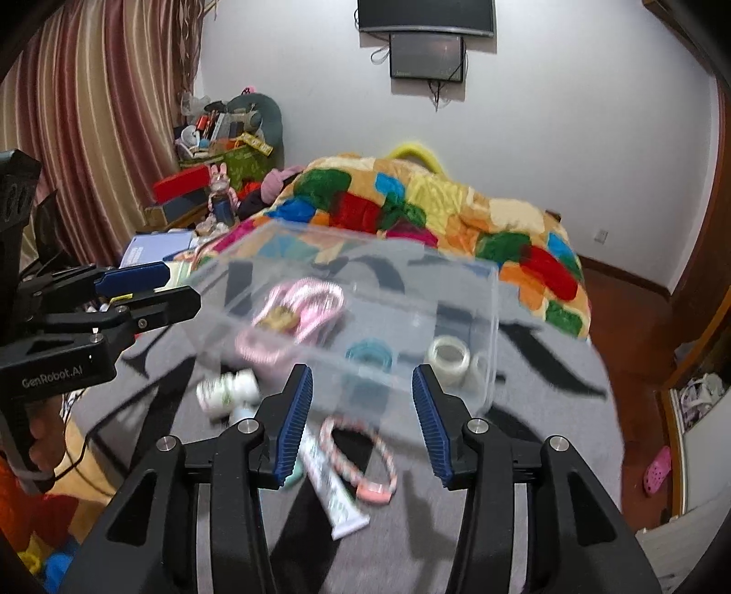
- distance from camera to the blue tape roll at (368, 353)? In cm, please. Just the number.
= 23.7
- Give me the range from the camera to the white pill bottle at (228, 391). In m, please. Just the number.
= 0.193
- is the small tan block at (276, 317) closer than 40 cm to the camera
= Yes.
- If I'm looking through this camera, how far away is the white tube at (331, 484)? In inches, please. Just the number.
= 6.0
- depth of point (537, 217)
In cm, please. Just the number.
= 67.9
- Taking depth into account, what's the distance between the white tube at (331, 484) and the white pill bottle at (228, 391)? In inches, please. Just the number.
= 4.1
